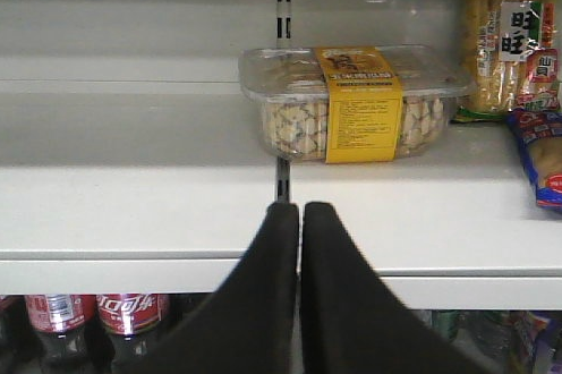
Input: What's the yellow label located at (364, 87)'s width? In meters, please.
Output: 0.073
